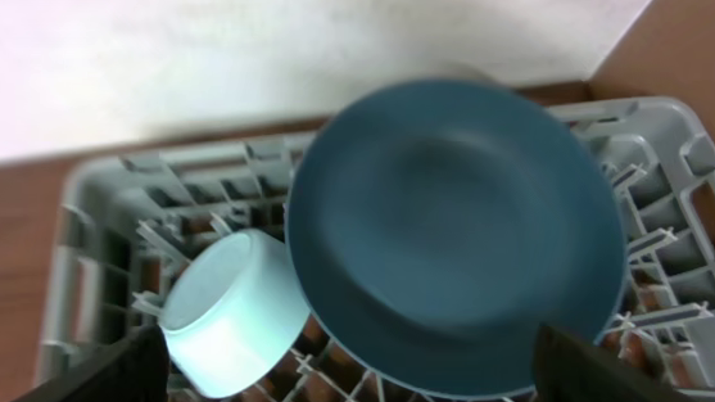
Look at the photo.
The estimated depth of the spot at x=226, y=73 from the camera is 0.363 m.
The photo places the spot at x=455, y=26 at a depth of 0.365 m.
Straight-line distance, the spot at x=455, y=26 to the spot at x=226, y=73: 0.204 m.
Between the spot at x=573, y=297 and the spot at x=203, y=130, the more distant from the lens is the spot at x=203, y=130.
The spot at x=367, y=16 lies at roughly 0.337 m from the camera.
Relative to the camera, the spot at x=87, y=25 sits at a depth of 0.295 m.
